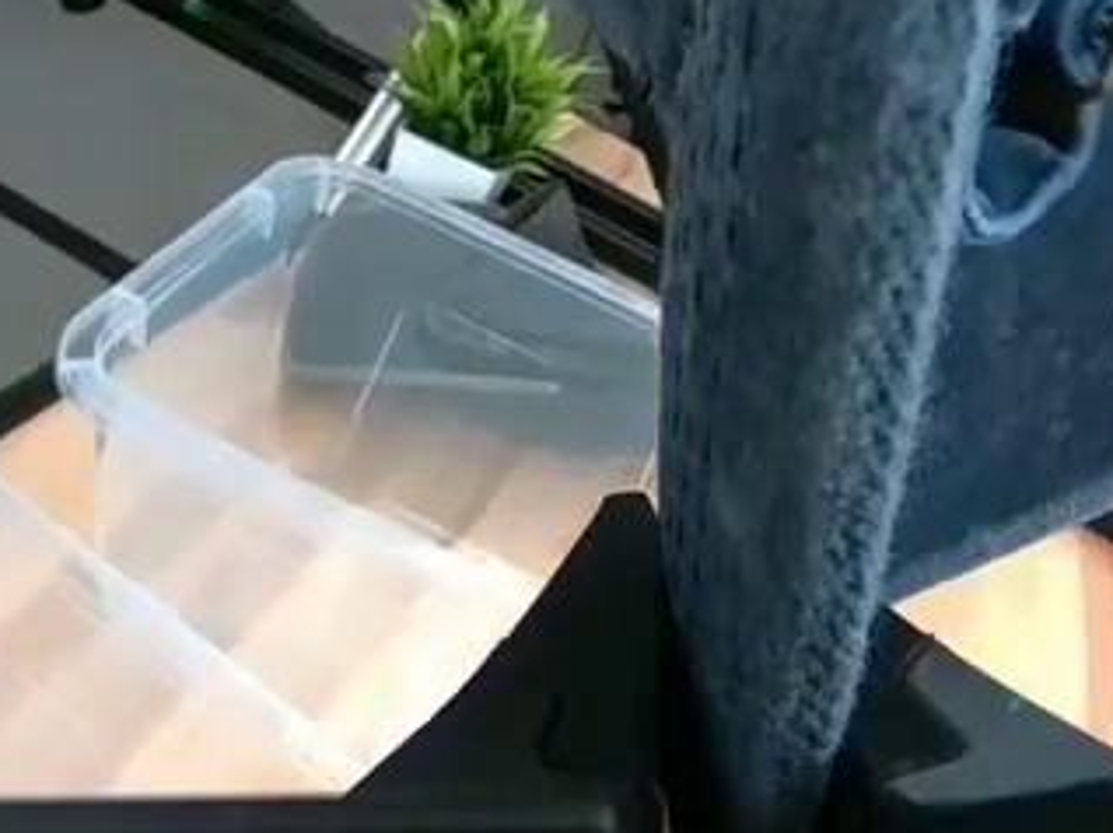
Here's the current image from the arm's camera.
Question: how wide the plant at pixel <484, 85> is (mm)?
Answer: 102 mm

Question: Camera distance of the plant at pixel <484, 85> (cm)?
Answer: 66.1 cm

